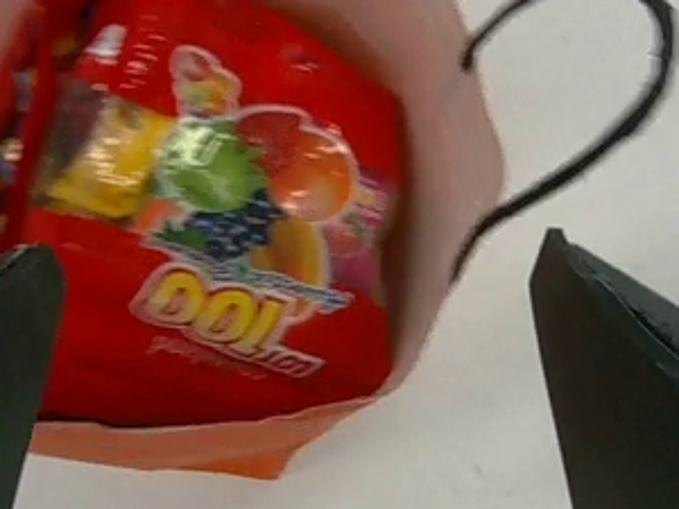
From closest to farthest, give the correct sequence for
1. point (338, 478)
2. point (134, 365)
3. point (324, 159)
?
point (134, 365) → point (324, 159) → point (338, 478)

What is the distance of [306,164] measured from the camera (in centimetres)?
32.9

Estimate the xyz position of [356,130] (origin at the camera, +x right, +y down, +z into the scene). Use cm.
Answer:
(0.7, -4.9, 34.2)

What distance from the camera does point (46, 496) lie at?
48.7cm

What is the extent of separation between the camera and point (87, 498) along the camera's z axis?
488mm

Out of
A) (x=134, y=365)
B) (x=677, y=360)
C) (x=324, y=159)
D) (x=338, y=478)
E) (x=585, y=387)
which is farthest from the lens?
(x=338, y=478)

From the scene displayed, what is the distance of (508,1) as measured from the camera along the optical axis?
56.5cm

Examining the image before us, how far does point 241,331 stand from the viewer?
0.304 meters

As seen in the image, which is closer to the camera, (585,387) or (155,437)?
(585,387)

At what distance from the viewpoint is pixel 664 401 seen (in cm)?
10.0

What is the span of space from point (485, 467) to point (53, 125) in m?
0.311

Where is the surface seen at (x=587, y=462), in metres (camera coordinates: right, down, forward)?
(0.035, 0.029, 0.127)

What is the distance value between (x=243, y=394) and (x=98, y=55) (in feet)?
0.428

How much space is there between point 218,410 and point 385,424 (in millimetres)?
204

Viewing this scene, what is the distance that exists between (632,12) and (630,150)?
0.097 metres

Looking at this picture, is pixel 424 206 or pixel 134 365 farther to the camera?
pixel 424 206

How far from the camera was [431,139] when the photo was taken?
1.094ft

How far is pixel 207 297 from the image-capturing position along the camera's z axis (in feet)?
0.979

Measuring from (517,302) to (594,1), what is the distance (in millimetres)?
210

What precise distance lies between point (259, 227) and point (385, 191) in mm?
55

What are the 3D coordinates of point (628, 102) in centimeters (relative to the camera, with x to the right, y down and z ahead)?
(18.4, -9.7, 55.5)

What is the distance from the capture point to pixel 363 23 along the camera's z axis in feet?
1.089

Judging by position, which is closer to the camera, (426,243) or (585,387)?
(585,387)
